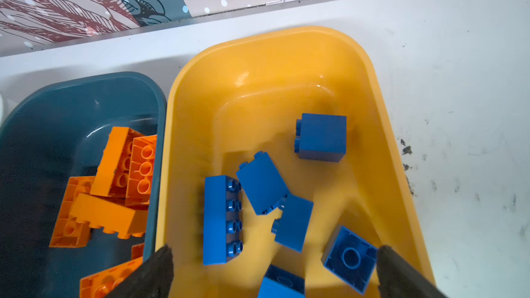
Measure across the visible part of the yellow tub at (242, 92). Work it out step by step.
Real span: about 19.3 cm
Edges: (291, 29), (294, 273)
Apparent span = sqrt((294 - 291)^2 + (273 - 29)^2) = 244 px
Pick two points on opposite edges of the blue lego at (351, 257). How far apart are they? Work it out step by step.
Real span: about 3.2 cm
Edges: (338, 277), (363, 240)
Apparent span = sqrt((363 - 338)^2 + (277 - 240)^2) = 45 px
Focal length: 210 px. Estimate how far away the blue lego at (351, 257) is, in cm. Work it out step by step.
Depth = focal length * real span / apparent span = 210 * 3.2 / 45 = 14.9 cm
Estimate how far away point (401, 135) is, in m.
0.198
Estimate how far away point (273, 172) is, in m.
0.168
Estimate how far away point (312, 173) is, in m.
0.196
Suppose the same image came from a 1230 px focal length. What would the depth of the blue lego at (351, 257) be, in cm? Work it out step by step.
Depth = focal length * real span / apparent span = 1230 * 3.2 / 45 = 87.5 cm
